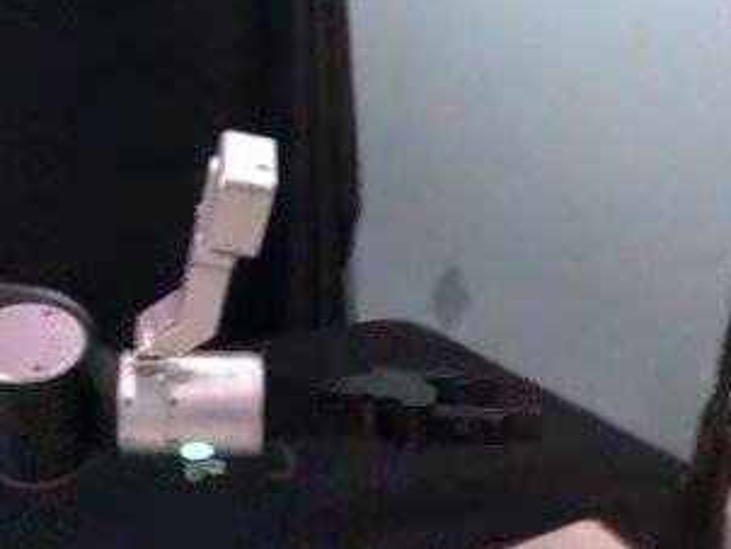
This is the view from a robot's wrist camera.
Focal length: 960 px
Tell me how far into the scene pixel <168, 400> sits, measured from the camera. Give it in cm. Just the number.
48.4
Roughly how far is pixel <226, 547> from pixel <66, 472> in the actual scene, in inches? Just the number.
6.1
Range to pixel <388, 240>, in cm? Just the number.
110.9
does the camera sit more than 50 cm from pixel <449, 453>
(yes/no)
yes
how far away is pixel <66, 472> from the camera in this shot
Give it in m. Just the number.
0.496
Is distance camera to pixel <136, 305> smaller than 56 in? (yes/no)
yes
